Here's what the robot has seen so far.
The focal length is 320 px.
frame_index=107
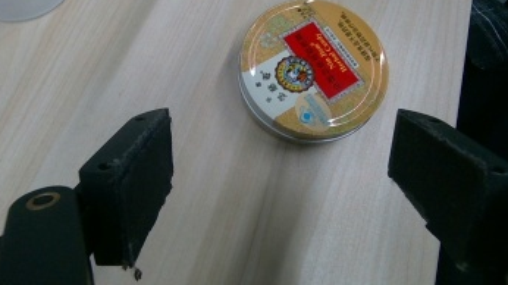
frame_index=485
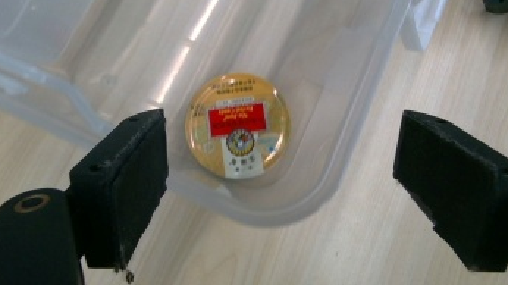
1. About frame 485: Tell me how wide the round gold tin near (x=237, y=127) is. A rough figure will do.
roughly 7 cm
